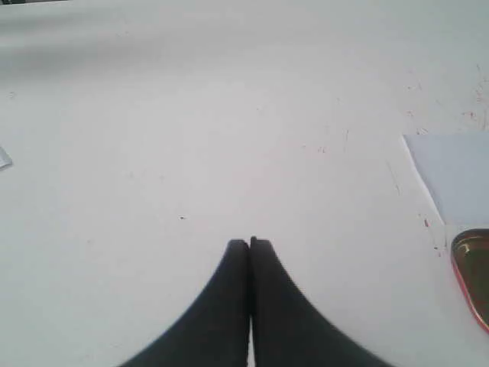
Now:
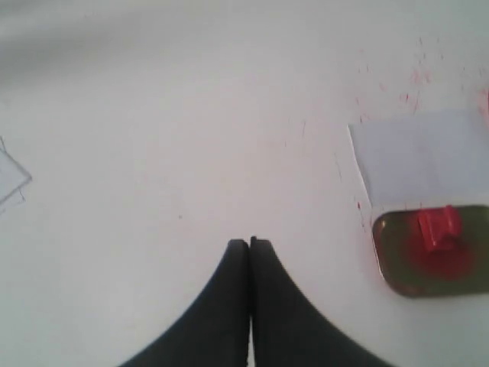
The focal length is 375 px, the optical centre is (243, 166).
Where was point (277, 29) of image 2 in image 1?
[315, 55]
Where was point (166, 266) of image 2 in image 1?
[151, 274]
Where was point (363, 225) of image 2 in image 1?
[435, 246]
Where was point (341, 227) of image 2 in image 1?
[403, 245]
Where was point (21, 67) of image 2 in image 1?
[38, 72]
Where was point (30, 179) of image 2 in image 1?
[11, 165]
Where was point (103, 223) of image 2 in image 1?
[81, 217]
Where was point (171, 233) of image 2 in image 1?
[166, 235]
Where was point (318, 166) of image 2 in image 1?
[366, 175]
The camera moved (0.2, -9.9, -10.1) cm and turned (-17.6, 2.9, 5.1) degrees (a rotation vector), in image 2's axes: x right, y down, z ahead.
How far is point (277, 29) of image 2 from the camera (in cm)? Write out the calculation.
Match in image 1: (315, 55)
Lens distortion: small
Corrected for the turn = (315, 55) rotated by (17.6, -2.9, -5.1) degrees = (288, -92)
Disparity in y = -92 − 29 = -121 px
Pixels from centre = -92 − 166 = -258 px
Depth = (focal length × move down − pixels from centre × move ahead) / disparity = (375 × (-9.9) − (-258) × (-10.1)) / (-121) = (-3712.5 − 2605.8) / (-121) = -6318.3 / (-121) = 52.2 cm
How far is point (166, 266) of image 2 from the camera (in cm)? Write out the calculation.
Match in image 1: (151, 274)
Lens distortion: small
Corrected for the turn = (151, 274) rotated by (17.6, -2.9, -5.1) degrees = (140, 165)
Disparity in y = 165 − 266 = -101 px
Pixels from centre = 165 − 166 = -1 px
Depth = (focal length × move down − pixels from centre × move ahead) / disparity = (375 × (-9.9) − (-1) × (-10.1)) / (-101) = (-3712.5 − 10.1) / (-101) = -3722.6 / (-101) = 36.9 cm
